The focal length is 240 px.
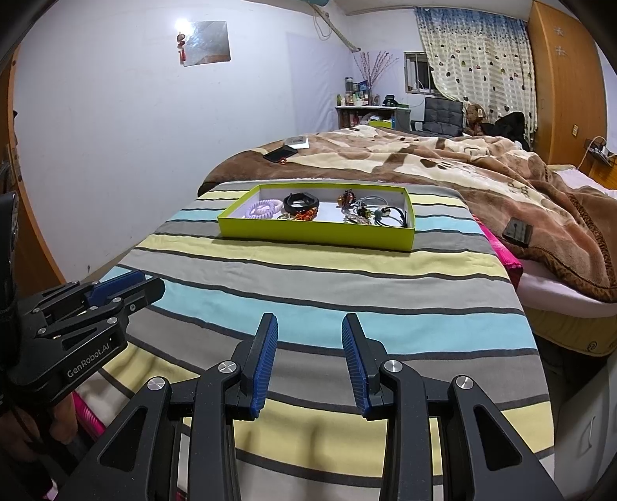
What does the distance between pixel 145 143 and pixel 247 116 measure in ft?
2.730

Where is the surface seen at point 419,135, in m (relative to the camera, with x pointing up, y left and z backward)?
(1.077, -1.025, -1.882)

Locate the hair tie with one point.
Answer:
(264,209)

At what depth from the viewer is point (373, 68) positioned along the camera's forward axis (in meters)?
2.221

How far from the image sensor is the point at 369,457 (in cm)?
10.6

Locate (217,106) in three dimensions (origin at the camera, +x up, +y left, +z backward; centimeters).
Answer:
(105.8, 65.4, -144.1)

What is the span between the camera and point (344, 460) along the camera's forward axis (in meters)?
0.107

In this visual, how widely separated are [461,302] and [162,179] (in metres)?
1.685

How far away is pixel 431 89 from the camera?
1982 mm

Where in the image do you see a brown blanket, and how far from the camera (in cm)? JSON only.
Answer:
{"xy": [447, 162], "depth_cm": 86.0}

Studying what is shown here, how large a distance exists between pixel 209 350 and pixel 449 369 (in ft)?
0.667

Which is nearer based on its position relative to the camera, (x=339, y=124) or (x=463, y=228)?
(x=463, y=228)

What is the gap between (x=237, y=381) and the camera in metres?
0.074

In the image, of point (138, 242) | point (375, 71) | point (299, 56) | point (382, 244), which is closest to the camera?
point (382, 244)

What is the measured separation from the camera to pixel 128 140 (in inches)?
41.75

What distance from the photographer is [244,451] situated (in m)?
0.114

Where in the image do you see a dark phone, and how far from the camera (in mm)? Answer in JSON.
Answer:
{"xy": [280, 154], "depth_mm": 1012}

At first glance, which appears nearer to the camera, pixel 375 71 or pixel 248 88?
pixel 248 88

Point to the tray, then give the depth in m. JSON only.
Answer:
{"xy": [317, 235], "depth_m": 0.310}

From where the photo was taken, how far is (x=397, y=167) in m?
0.825

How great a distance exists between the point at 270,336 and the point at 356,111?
2897 millimetres
